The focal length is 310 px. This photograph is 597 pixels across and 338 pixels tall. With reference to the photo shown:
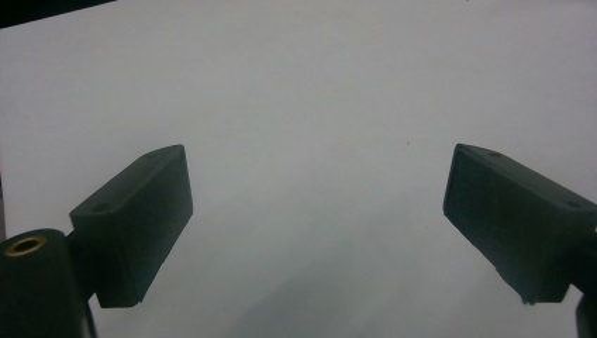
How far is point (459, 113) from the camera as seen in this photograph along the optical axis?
20.4cm

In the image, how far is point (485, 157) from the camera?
8.5cm

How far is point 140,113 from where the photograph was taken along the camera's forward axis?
0.21 m

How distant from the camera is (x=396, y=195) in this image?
160mm

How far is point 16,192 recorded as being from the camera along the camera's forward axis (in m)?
0.17

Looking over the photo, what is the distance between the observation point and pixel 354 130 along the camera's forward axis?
195 millimetres

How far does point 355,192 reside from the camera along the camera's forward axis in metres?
0.16

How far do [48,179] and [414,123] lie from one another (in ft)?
0.73

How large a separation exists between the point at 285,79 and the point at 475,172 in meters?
0.18

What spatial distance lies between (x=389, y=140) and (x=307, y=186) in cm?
6.2

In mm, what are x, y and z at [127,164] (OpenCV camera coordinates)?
(-101, -3, 180)

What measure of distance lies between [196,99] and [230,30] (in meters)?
0.12

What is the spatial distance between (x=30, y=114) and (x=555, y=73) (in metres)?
0.39

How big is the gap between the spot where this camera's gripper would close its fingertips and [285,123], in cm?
9.8

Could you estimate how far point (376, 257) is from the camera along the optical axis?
0.450 feet

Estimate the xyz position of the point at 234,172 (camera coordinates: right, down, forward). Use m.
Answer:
(-0.036, 0.002, 0.174)

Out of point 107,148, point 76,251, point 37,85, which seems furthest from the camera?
point 37,85

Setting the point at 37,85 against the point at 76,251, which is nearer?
the point at 76,251

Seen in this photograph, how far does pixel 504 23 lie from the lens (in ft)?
0.97

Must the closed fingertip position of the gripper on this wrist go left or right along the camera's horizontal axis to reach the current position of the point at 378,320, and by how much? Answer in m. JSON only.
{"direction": "right", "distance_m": 0.026}

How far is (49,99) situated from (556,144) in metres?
0.35

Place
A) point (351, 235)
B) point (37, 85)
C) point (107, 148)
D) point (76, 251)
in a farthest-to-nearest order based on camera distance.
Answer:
point (37, 85) → point (107, 148) → point (351, 235) → point (76, 251)

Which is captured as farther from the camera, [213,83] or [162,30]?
[162,30]

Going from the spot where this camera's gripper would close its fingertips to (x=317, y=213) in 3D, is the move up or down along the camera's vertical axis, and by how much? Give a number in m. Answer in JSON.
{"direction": "down", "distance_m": 0.027}

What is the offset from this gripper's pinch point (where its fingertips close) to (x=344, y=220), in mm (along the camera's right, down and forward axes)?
(18, 30, 43)

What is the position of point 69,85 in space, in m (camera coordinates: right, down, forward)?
(-0.184, -0.068, 0.244)

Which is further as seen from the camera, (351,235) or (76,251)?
(351,235)
